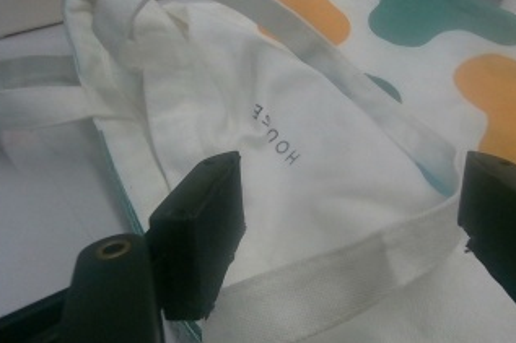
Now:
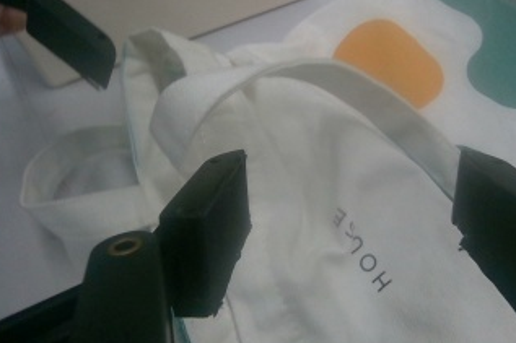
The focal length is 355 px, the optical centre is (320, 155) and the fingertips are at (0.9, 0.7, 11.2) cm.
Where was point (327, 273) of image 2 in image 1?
[248, 152]
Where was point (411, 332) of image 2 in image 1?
[314, 191]
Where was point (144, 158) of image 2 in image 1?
[87, 70]
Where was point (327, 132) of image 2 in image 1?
[248, 53]
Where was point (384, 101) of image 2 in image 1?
[293, 24]
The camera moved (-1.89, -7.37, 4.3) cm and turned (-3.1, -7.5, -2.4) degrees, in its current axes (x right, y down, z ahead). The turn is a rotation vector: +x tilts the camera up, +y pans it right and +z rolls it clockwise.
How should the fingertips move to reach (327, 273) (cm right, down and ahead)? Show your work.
Match in image 1: (248, 152)
Lens distortion: small
Corrected for the turn = (248, 152) rotated by (3.1, 7.5, 2.4) degrees = (296, 131)
Shift in y = 131 − 273 = -142 px
Pixels from centre = 131 − 155 = -24 px
Depth = (focal length × move down − pixels from centre × move ahead) ÷ shift = (355 × (-7.37) − (-24) × 4.3) ÷ (-142) = (-2616.35 − (-103.2)) ÷ (-142) = -2513.15 ÷ (-142) = 17.7 cm
Right of the camera = (x − centre x) × depth ÷ focal length = (327 − 320) × 17.7 ÷ 355 = 0.3 cm
Down from the camera = (y − centre y) × depth ÷ focal length = (273 − 155) × 17.7 ÷ 355 = 5.9 cm
From the fingertips = (right, down, depth) − fingertips = (0.3, 5.9, 17.7) − (0.9, 0.7, 11.2) = (-0.6, 5.2, 6.5) cm
Is that point where the fingertips would close? no
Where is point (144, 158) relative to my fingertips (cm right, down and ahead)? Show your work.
Match in image 1: (87, 70)
Lens distortion: small
Corrected for the turn = (87, 70) rotated by (3.1, 7.5, 2.4) degrees = (150, 48)
Shift in y = 48 − 158 = -110 px
Pixels from centre = 48 − 155 = -107 px
Depth = (focal length × move down − pixels from centre × move ahead) ÷ shift = (355 × (-7.37) − (-107) × 4.3) ÷ (-110) = (-2616.35 − (-460.1)) ÷ (-110) = -2156.25 ÷ (-110) = 19.6 cm
Right of the camera = (x − centre x) × depth ÷ focal length = (144 − 320) × 19.6 ÷ 355 = -9.7 cm
Down from the camera = (y − centre y) × depth ÷ focal length = (158 − 155) × 19.6 ÷ 355 = 0.2 cm
From the fingertips = (right, down, depth) − fingertips = (-9.7, 0.2, 19.6) − (0.9, 0.7, 11.2) = (-10.6, -0.5, 8.4) cm
Is that point where the fingertips would close? no
